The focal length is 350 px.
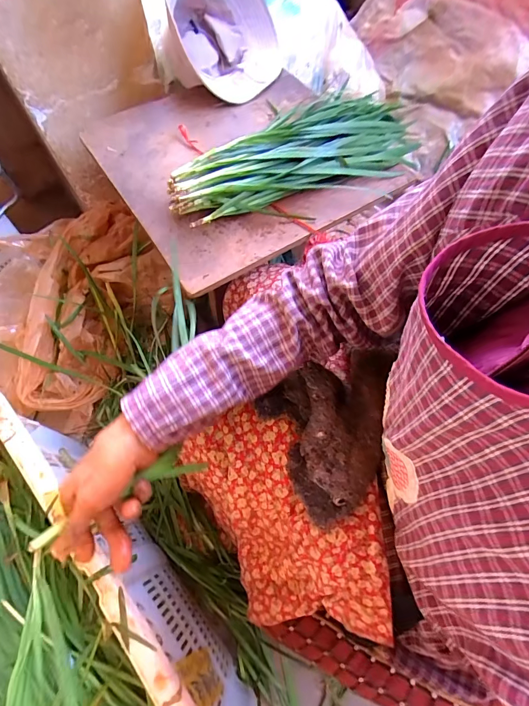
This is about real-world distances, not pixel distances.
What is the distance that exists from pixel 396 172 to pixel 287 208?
0.725 ft

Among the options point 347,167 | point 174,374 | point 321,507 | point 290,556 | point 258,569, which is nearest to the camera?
point 174,374

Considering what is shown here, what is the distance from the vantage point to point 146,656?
34.5 cm

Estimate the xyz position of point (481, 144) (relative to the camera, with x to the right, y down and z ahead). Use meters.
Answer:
(0.132, -0.127, 0.213)

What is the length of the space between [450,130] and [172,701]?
4.187 ft

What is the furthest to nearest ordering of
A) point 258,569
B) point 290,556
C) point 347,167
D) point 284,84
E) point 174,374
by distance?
point 284,84, point 347,167, point 258,569, point 290,556, point 174,374

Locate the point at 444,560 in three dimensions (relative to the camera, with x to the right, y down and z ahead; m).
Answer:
(0.111, 0.129, 0.217)

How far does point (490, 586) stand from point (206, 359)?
0.787 feet

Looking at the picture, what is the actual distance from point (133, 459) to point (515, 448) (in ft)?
0.857

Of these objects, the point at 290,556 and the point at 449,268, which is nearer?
the point at 449,268

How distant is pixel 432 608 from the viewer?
254 millimetres

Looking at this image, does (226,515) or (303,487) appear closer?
(303,487)

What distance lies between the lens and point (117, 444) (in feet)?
0.931

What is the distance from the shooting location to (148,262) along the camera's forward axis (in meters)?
0.793

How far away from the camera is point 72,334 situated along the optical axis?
2.498 ft

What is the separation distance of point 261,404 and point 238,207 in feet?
1.018

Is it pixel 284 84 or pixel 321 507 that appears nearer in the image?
pixel 321 507

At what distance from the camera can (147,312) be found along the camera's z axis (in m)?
0.881

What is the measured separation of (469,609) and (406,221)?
0.796 ft

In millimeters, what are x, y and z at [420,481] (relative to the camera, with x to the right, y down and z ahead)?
(106, 87, 237)

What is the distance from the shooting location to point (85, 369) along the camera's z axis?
0.779 m

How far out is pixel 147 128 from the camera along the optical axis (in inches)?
26.70

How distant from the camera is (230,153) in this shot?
1.743 feet
